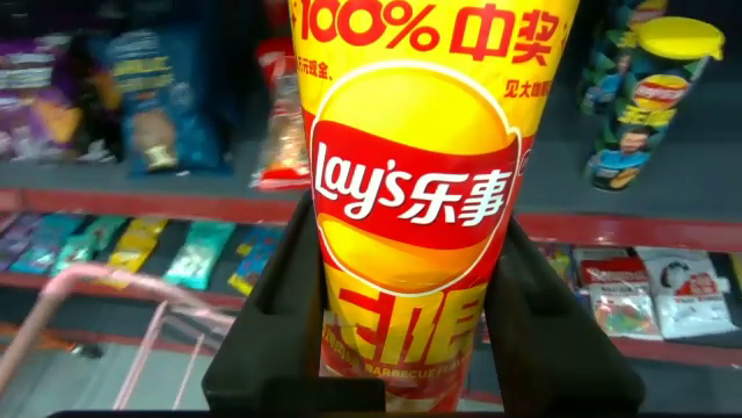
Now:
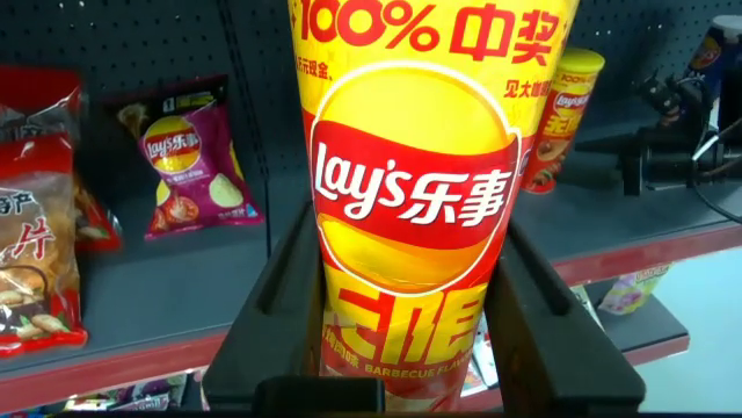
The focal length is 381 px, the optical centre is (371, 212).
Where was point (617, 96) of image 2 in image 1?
out of view
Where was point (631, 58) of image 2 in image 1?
out of view
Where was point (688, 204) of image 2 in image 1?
out of view
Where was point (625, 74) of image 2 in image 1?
out of view
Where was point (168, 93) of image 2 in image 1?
out of view
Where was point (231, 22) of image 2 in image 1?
out of view
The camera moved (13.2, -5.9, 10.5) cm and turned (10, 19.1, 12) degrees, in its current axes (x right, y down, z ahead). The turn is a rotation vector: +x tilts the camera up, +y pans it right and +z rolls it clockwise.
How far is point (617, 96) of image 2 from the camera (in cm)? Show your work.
In image 1: out of view, so can't triangulate
Depth ≈ 74.7 cm
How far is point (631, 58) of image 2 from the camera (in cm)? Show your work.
In image 1: out of view, so can't triangulate
Depth ≈ 69.8 cm
